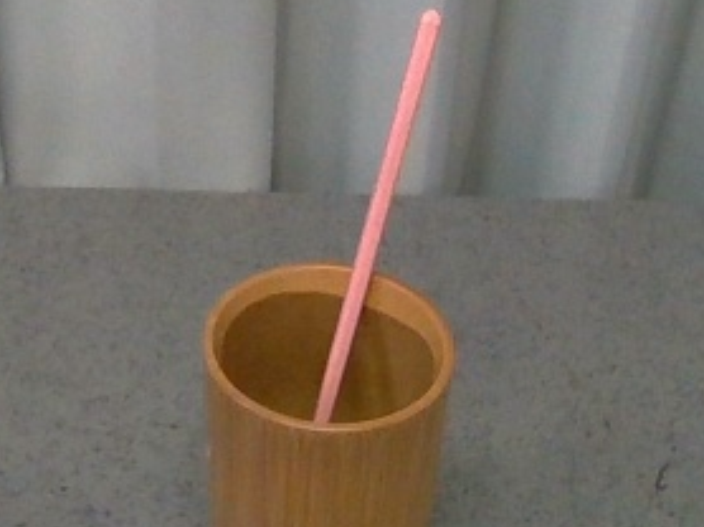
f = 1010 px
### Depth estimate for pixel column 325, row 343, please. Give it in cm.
It's 38.4 centimetres away.

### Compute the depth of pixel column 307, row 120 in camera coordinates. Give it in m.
I'd estimate 0.658 metres.

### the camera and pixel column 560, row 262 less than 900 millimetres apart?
Yes.

